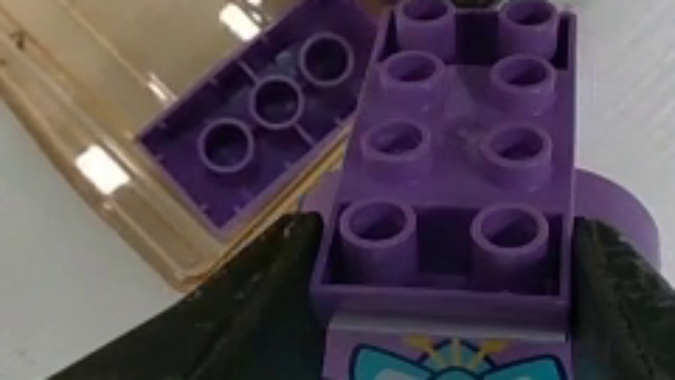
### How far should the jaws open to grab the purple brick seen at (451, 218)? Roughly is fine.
1 inch

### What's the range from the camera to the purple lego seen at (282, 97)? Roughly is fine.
11 inches

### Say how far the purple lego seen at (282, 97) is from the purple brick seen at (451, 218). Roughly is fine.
5 inches

